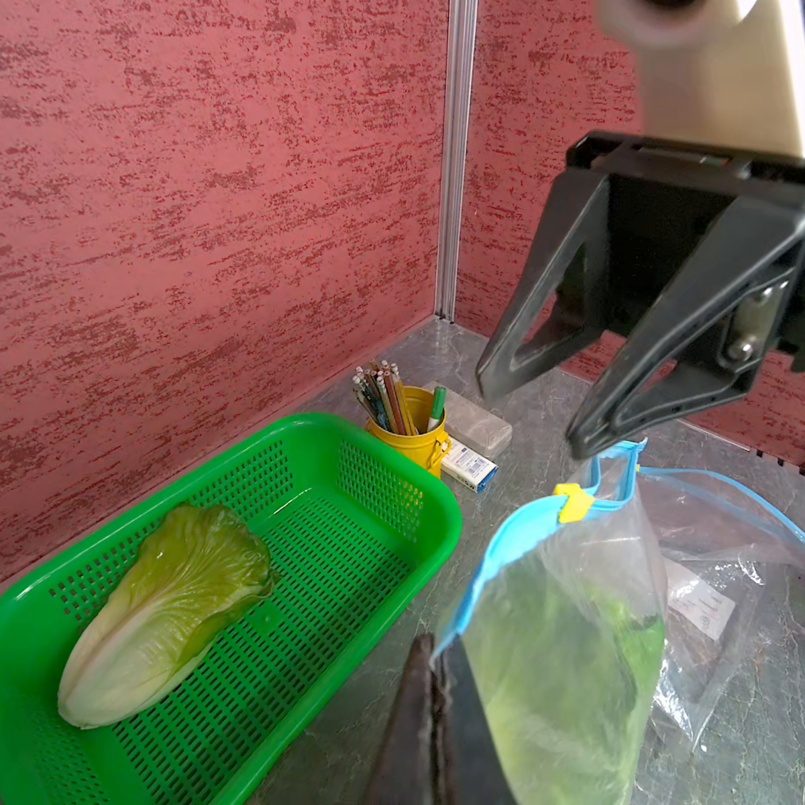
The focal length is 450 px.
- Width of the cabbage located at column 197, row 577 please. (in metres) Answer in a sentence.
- The real-world width of the cabbage located at column 197, row 577 is close to 0.093 m.
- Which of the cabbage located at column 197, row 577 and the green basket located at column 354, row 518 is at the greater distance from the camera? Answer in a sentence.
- Comparing the cabbage located at column 197, row 577 with the green basket located at column 354, row 518, the object at greater depth is the green basket.
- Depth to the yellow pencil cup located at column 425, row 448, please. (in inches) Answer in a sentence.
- The distance from the camera to the yellow pencil cup located at column 425, row 448 is 21.1 in.
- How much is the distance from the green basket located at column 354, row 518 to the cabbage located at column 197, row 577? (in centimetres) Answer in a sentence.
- From the green basket located at column 354, row 518 to the cabbage located at column 197, row 577 it is 19.9 cm.
